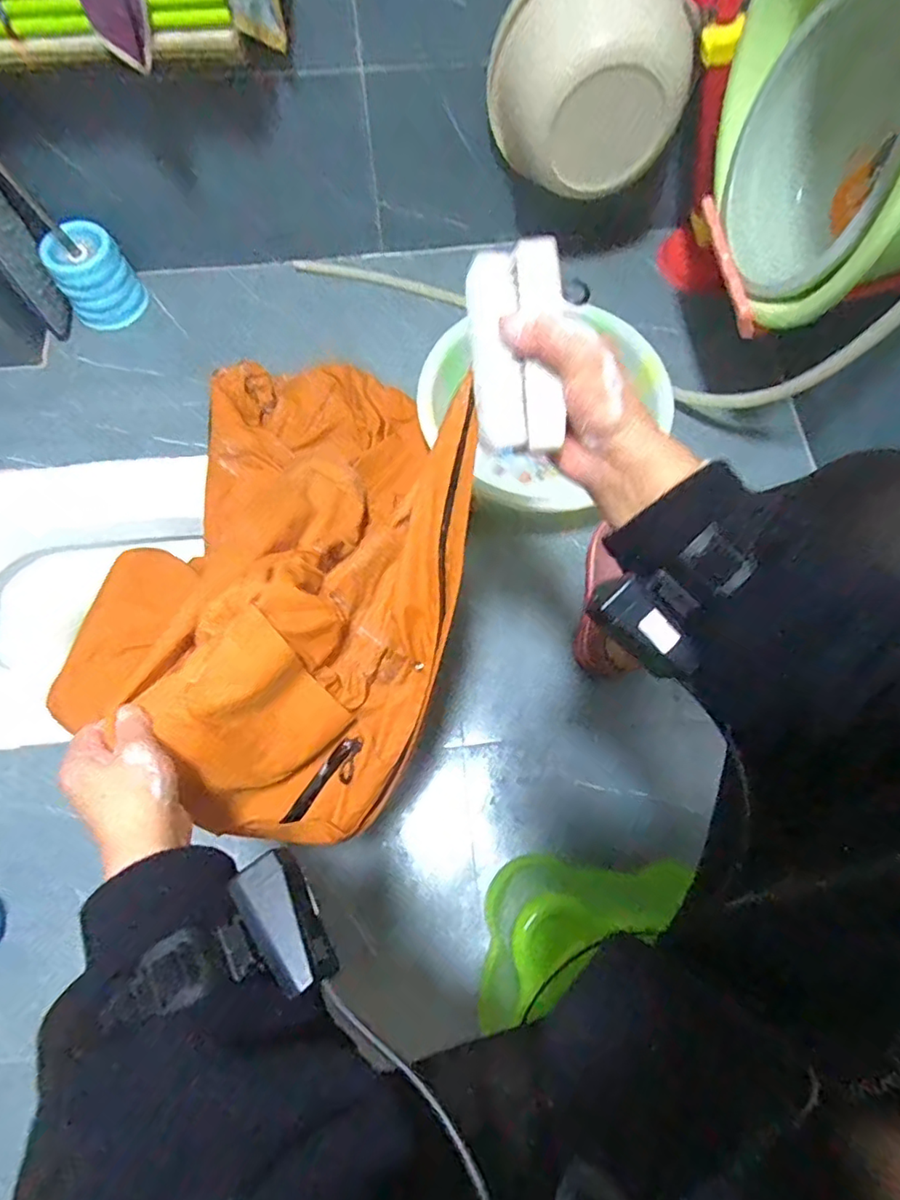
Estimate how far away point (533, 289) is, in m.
0.326
